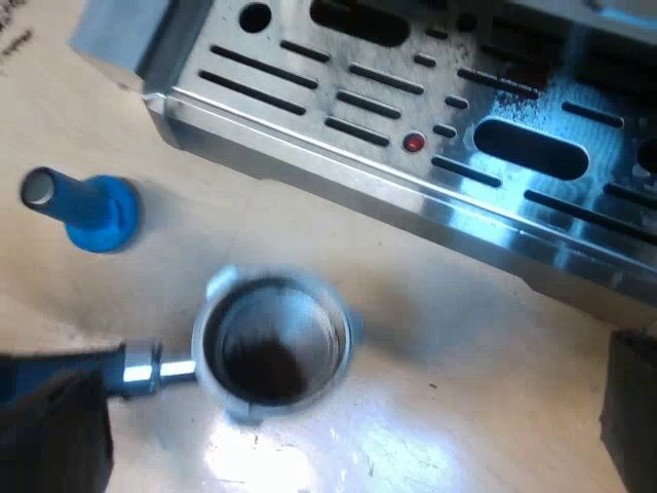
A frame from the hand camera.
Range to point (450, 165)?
About 320mm.

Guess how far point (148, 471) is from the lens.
About 381mm.

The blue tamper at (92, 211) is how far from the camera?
About 379mm.

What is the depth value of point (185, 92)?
About 355mm.

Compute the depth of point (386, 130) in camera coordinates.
About 330mm.

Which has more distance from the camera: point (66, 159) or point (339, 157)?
Point (66, 159).

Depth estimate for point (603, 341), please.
About 344mm.

